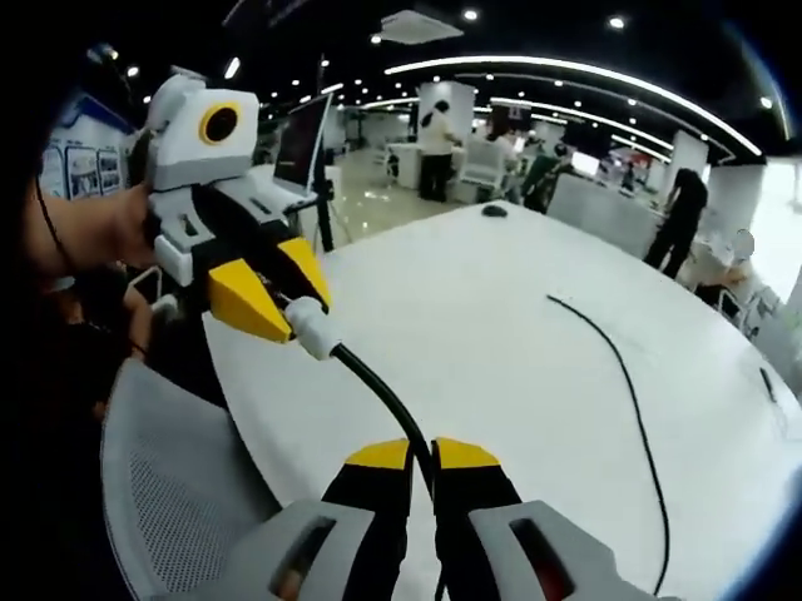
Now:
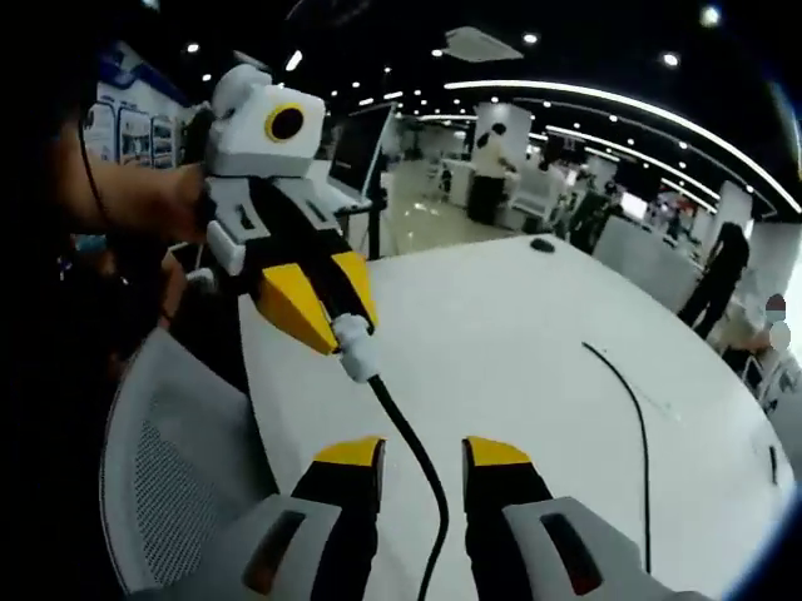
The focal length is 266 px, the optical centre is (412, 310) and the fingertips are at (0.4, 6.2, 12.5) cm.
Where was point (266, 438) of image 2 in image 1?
[254, 452]
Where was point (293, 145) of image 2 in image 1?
[230, 145]
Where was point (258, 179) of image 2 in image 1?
[199, 186]
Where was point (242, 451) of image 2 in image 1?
[233, 470]
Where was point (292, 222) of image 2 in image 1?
[236, 220]
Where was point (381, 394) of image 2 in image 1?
[349, 361]
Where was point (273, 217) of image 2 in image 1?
[217, 219]
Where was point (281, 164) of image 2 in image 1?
[220, 166]
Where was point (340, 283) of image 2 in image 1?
[288, 271]
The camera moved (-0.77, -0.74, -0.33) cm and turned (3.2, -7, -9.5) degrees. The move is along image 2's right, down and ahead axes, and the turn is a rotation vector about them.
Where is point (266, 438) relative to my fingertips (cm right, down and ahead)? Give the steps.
Match in image 1: (254, 452)
Lens distortion: too large to triangulate
Estimated depth ≈ 25.6 cm
Right of the camera ≈ -17.6 cm
Down from the camera ≈ 15.4 cm
From the fingertips = (right, down, depth) − fingertips = (-17.6, 15.4, 25.6) − (0.4, 6.2, 12.5) = (-18.0, 9.2, 13.1) cm
If I closed now, would that point be between the fingertips? no
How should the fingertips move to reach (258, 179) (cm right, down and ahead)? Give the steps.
Match in image 1: (199, 186)
Lens distortion: too large to triangulate
Estimated depth ≈ 13.8 cm
Right of the camera ≈ -10.2 cm
Down from the camera ≈ -8.7 cm
From the fingertips = (right, down, depth) − fingertips = (-10.2, -8.7, 13.8) − (0.4, 6.2, 12.5) = (-10.6, -14.9, 1.3) cm
If I closed now, would that point be between the fingertips? no
